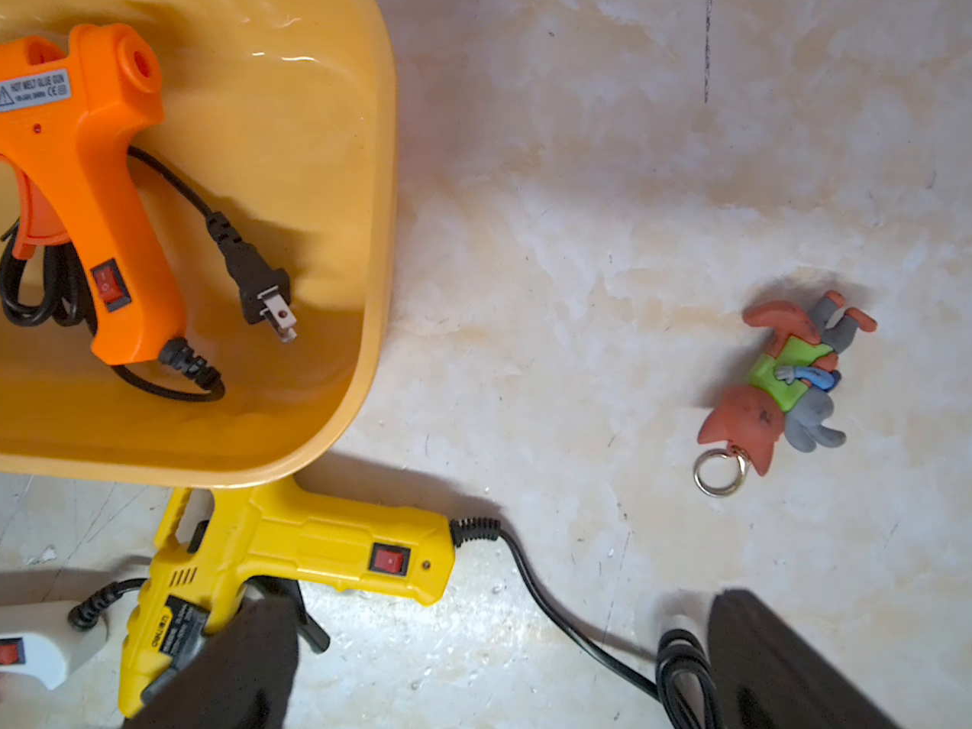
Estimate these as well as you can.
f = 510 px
**Zoomed in at the top of this image and scrolling down, which of the orange gun seen at [20, 104] or the small toy seen at [763, 409] comes into view first?
1. the orange gun 2. the small toy**
1

**If this photo were printed and then turned round through a full circle, which side would the small toy seen at [763, 409] be on, left or right?
1. left 2. right**
2

**After trading the spots of the orange gun seen at [20, 104] and the small toy seen at [763, 409], which way would the orange gun seen at [20, 104] have moved in the picture, left or right?
1. left 2. right**
2

**If the photo is rotated 180 degrees, on which side of the orange gun seen at [20, 104] does the yellow glue gun seen at [285, 533] appear, right or left?
1. right 2. left**
2

